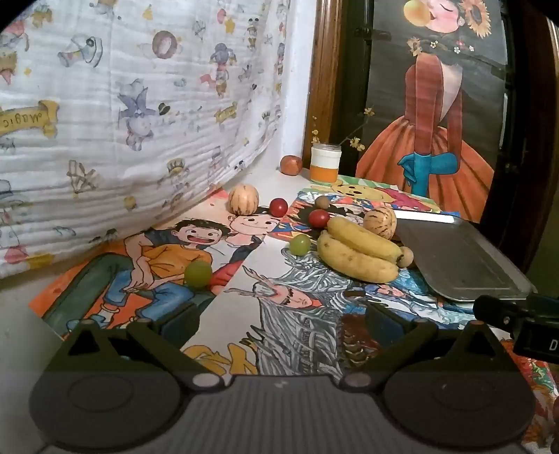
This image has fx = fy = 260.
* **the empty metal tray at pixel (461, 258) depth (from camera):** 34.7 centimetres.
* **sensor-to-striped melon at pixel (380, 222) distance:** 35.6 centimetres.
* **depth at the printed cloth at pixel (132, 115):** 20.6 centimetres.
* **direct distance the empty metal tray at pixel (461, 258)–the reddish apple at pixel (290, 163):** 52.8 centimetres.
* **lens-to-reddish apple at pixel (290, 163) distance:** 72.8 centimetres.
* **the painted poster at pixel (429, 115) vs the point at (448, 243) nearer:** The point at (448, 243).
* **the point at (431, 174) depth:** 88.5 centimetres.
* **farther target (the point at (377, 263), the point at (88, 234)):** The point at (377, 263).
